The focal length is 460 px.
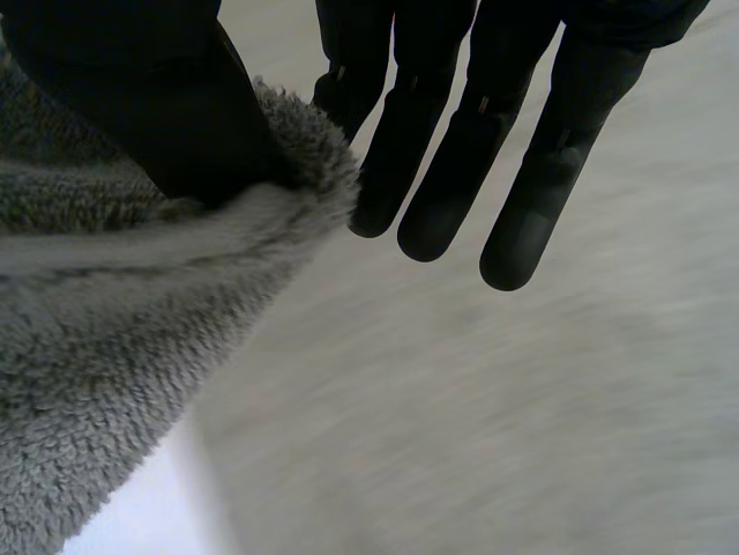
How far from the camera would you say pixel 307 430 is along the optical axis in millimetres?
565

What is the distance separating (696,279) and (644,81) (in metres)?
0.25

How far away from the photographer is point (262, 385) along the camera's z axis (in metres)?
0.58

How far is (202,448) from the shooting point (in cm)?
57.3

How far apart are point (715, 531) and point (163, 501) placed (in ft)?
1.92

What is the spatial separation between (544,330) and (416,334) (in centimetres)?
15.2

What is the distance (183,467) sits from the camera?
20.39 inches

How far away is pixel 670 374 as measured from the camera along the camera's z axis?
1.692 ft

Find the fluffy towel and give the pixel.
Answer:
[140,347]

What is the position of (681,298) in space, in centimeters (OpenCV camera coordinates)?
(36.8, 2.9, 52.4)

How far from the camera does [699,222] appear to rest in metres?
0.53

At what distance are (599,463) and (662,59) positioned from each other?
1.638ft

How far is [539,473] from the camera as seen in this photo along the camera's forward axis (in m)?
0.52

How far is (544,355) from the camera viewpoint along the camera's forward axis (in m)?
0.54

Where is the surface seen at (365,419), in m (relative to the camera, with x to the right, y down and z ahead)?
(0.000, 0.178, 0.557)
